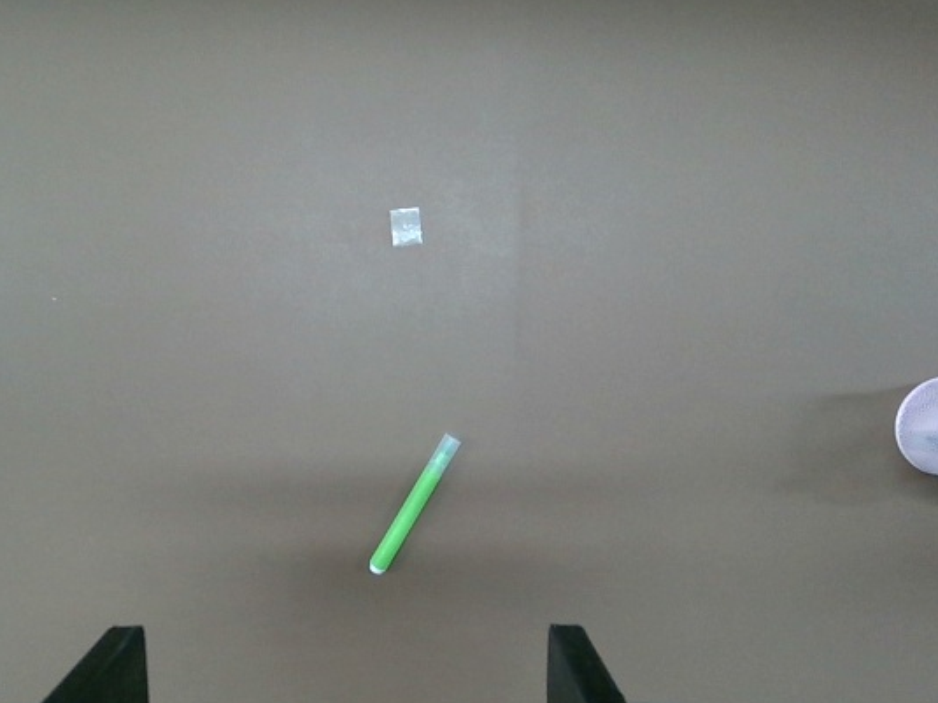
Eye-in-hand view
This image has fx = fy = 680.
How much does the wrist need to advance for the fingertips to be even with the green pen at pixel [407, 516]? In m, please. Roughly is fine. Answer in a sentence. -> The remaining forward travel before the fingers are even with the green pen at pixel [407, 516] is 0.39 m.
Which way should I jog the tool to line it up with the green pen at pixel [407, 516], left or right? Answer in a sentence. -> The green pen at pixel [407, 516] lies to the gripper's right.
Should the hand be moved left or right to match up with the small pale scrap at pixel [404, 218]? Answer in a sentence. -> To center on the small pale scrap at pixel [404, 218], the arm must translate right.
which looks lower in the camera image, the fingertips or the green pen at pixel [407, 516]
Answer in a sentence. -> The fingertips are lower in the camera image.
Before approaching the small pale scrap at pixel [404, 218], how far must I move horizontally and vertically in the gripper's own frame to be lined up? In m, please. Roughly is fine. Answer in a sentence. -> In the tool frame, pointing the fingers straight at the small pale scrap at pixel [404, 218] calls for a shift of 0.02 m to the right and 0.16 m up.
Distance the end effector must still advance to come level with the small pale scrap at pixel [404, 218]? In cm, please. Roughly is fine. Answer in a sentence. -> The along-axis distance from the fingertips to the small pale scrap at pixel [404, 218] works out to 40 cm.
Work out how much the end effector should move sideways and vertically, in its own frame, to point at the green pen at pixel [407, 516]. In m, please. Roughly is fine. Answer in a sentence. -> The in-plane displacement from the gripper axis to the green pen at pixel [407, 516] amounts to 0.02 m to the right and 0.08 m down.
